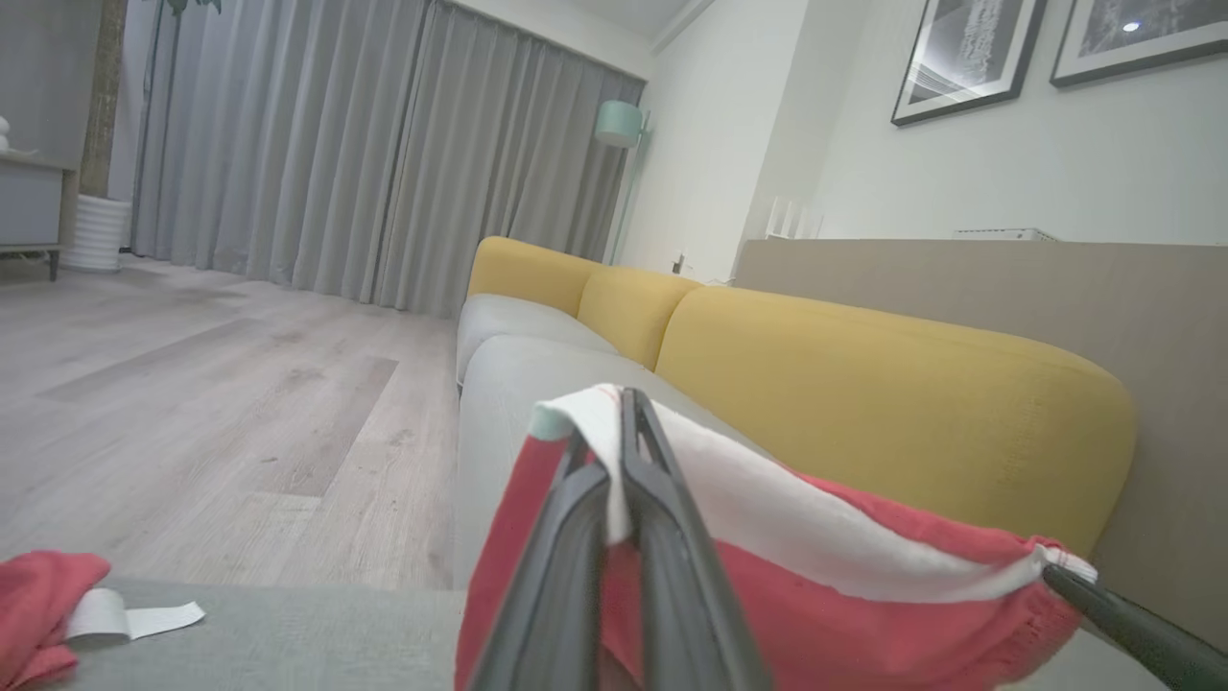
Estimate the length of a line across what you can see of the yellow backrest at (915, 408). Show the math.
Actual span ≈ 113.5 cm
Endpoints: (664, 339), (1127, 467)
Span in the image = √((1127 - 664)² + (467 - 339)²) = 480 px
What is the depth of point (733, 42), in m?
2.30
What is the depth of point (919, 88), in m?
1.53
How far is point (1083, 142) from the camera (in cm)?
107.6
